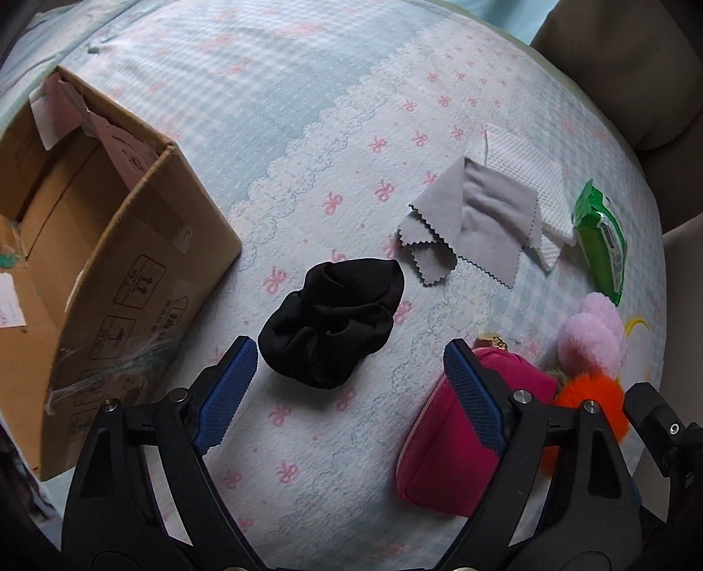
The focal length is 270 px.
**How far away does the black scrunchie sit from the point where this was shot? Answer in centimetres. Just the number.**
11.2

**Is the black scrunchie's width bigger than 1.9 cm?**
Yes

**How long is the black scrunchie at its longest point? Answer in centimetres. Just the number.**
7.4

